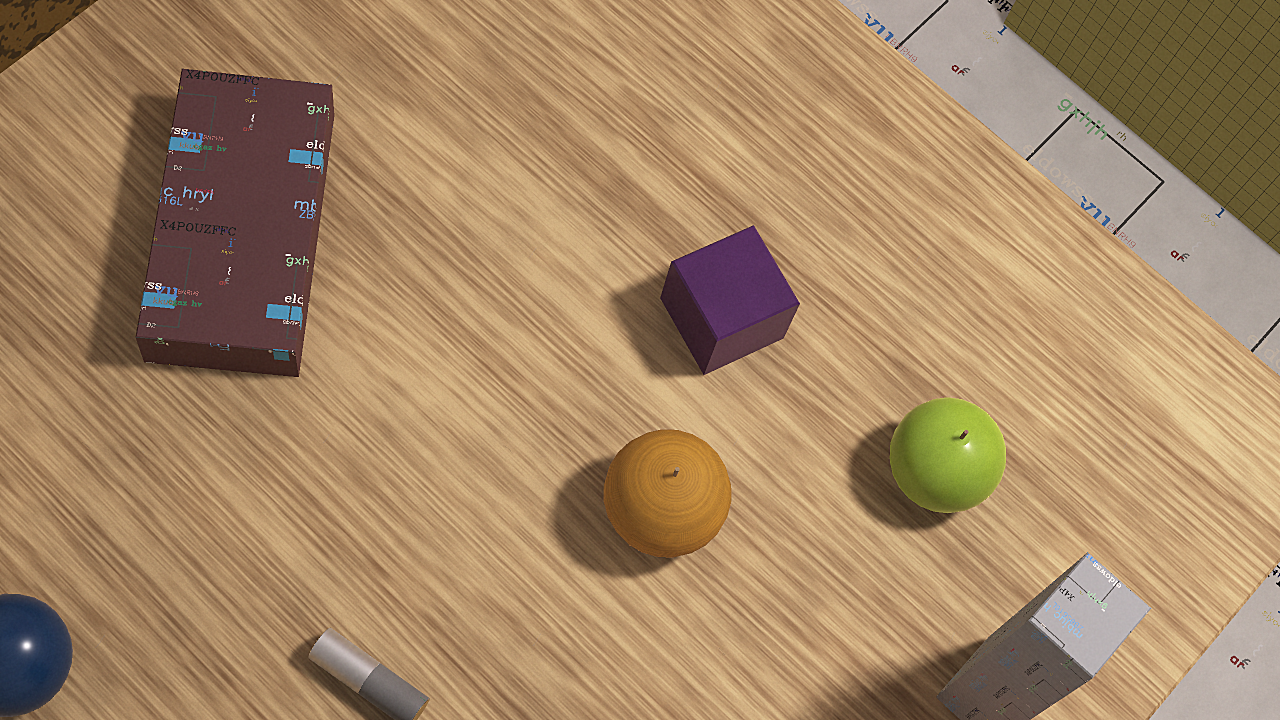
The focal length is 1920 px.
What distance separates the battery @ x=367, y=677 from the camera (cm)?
107.7 centimeters.
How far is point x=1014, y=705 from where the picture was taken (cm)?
105.1 centimeters.
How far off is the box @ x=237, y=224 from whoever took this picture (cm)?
114.8 centimeters.
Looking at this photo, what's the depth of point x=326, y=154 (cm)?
119.8 centimeters.
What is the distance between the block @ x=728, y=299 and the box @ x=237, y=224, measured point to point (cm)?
29.7 centimeters.
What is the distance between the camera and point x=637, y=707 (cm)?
110.8 centimeters.
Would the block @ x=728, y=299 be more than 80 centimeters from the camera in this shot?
Yes.
